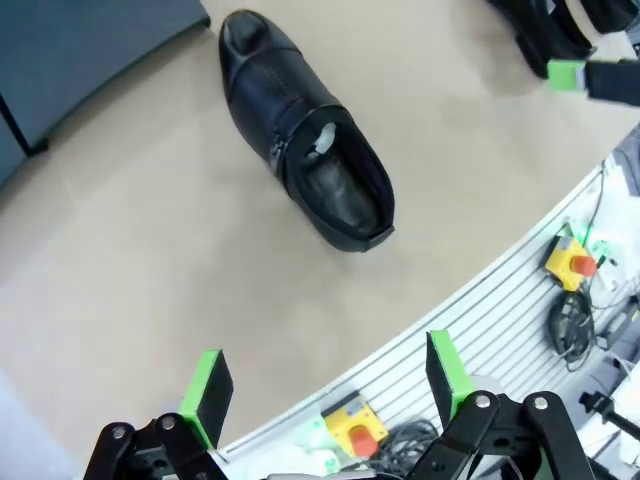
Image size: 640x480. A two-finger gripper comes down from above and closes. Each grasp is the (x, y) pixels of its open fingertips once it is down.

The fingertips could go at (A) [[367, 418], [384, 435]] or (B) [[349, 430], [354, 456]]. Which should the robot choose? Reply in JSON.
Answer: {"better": "B", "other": "slips"}

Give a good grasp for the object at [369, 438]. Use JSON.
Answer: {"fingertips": [[335, 453], [380, 428]]}

